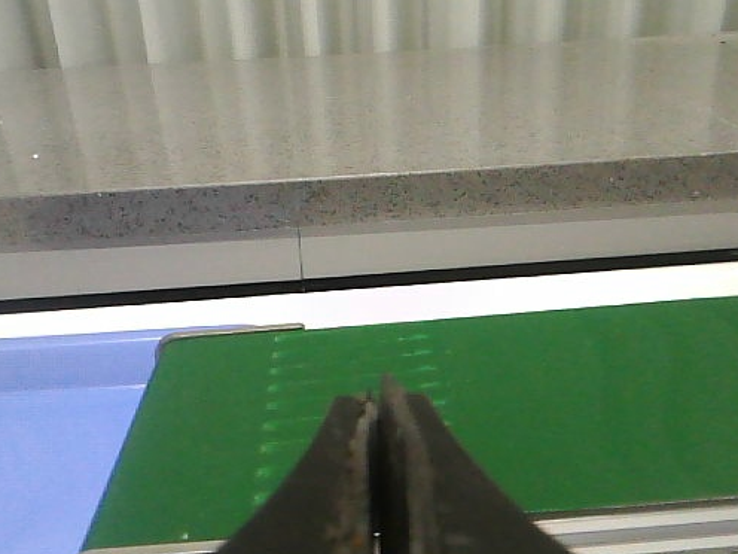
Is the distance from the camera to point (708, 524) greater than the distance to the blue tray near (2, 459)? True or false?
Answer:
False.
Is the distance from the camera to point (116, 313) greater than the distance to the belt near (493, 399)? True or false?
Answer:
True.
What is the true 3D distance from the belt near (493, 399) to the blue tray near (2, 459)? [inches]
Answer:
11.1 in.
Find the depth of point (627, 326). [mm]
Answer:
381 mm.
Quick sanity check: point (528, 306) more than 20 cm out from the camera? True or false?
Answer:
True.
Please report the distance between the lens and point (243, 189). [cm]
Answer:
55.7 cm.
